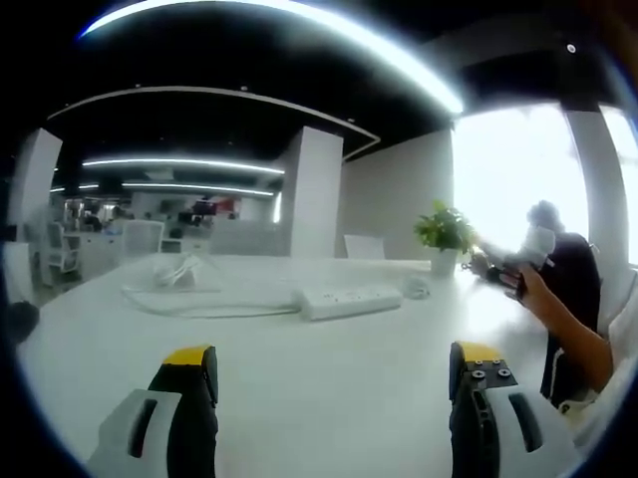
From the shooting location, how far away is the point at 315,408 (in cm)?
11.4

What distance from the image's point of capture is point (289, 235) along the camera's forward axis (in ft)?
9.605

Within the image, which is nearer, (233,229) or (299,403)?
(299,403)

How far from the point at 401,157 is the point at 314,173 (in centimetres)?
126.8

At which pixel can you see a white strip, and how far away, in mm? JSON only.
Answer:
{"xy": [349, 300], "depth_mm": 319}

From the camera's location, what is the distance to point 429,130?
6.858 feet

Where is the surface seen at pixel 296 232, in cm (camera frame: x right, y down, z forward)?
(-41.9, -22.0, 291.4)

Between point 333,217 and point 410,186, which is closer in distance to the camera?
point 410,186

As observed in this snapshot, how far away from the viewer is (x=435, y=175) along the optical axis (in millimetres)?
2075

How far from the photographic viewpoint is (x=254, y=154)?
3.647 m

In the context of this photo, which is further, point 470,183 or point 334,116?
point 334,116

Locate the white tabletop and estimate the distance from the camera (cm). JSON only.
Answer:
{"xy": [329, 388], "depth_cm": 13.8}

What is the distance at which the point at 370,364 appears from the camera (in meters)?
0.179

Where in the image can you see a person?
(558, 289)

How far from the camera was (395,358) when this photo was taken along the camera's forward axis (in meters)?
0.194

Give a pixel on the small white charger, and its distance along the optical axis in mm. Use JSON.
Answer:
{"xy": [417, 289], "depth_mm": 464}

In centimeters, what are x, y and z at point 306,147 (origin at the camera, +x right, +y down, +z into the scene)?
(-30.1, -149.9, 288.8)

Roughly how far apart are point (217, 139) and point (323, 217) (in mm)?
2463

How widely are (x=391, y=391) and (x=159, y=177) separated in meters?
4.756

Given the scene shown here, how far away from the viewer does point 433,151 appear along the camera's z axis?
2.072m

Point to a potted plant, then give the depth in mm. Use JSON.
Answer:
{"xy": [444, 234], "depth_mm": 900}

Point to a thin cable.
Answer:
(189, 307)

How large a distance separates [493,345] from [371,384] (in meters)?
0.205
